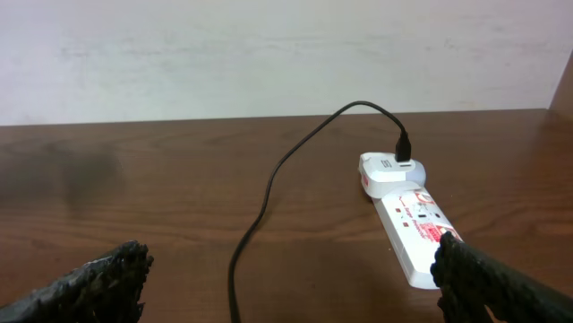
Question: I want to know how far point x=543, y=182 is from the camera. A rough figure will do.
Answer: Maybe 39cm.

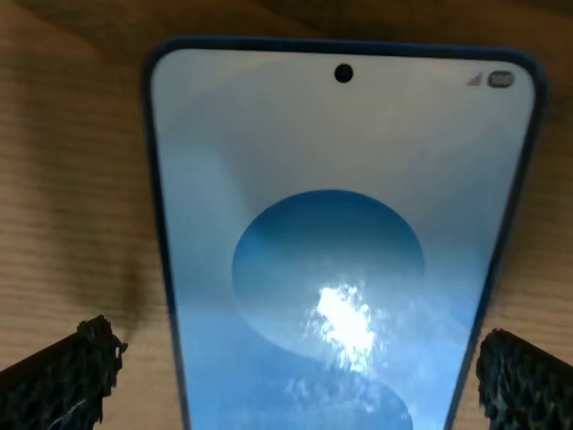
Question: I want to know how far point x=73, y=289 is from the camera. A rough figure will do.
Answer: Maybe 10cm.

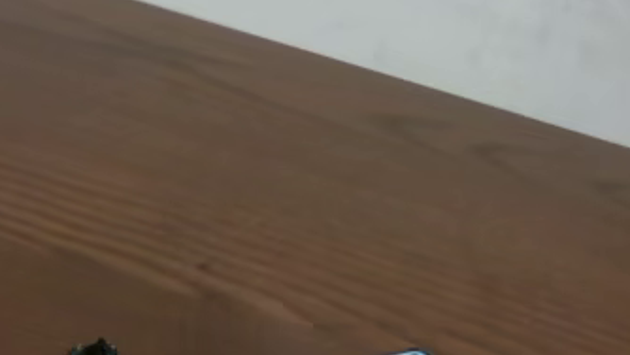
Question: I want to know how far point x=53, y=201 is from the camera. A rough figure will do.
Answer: Maybe 37cm.

